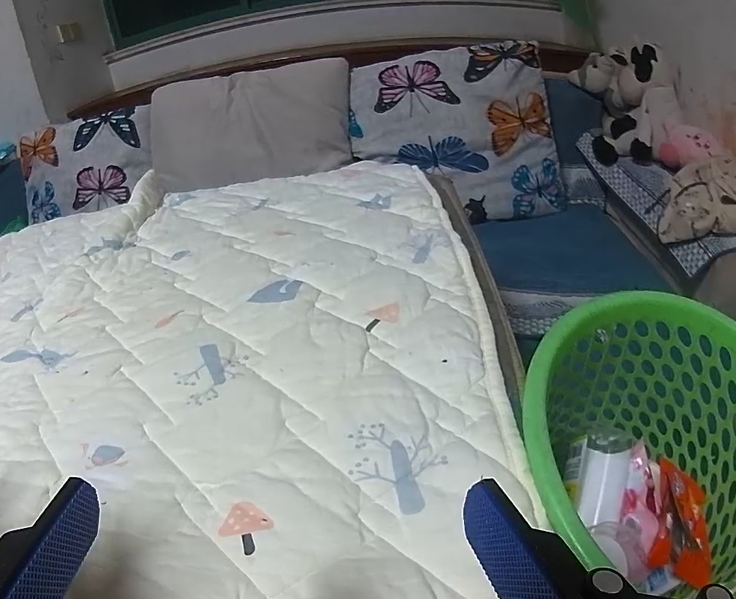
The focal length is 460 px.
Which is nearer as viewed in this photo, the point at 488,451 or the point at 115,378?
the point at 488,451

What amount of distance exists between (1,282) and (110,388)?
1.235ft

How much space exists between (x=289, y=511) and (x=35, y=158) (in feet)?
4.853

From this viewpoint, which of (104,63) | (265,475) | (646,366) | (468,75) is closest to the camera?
(265,475)

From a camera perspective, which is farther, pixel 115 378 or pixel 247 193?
pixel 247 193

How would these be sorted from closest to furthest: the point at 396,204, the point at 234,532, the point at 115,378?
the point at 234,532
the point at 115,378
the point at 396,204

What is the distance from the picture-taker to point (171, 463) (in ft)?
0.784

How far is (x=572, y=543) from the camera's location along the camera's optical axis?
0.601ft

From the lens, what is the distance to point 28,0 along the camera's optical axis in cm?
112.2

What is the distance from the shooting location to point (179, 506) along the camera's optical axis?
0.214 metres

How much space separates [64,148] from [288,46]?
1.061 m

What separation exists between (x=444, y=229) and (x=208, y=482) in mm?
328

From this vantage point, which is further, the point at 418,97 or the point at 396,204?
the point at 418,97

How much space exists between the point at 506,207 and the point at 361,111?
44.9 centimetres

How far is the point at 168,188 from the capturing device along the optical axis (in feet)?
3.929

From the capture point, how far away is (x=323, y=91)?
44.11 inches

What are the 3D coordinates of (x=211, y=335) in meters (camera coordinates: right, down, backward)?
(-0.119, 0.027, -0.339)

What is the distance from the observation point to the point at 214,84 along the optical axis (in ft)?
3.784

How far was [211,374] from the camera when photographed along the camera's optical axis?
30.2 centimetres

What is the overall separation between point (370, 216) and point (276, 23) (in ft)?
5.499

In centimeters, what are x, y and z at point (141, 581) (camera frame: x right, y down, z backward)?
(-10.7, 13.8, -17.4)

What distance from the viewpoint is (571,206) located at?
1236mm

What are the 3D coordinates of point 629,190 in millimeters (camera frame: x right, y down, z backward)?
(683, -292, -1028)
